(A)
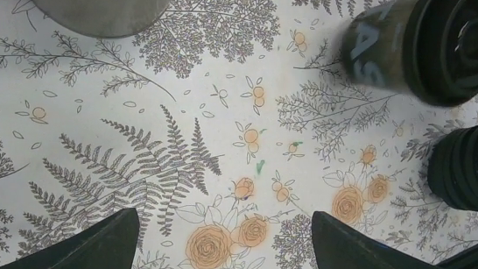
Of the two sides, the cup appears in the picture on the right.
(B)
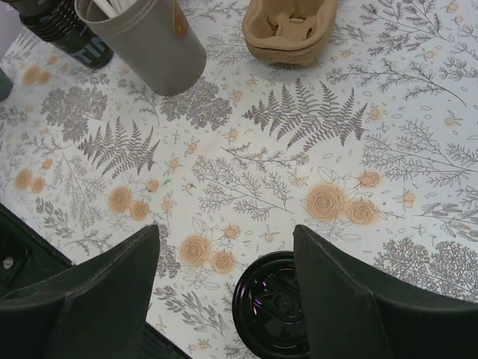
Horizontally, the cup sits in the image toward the left.
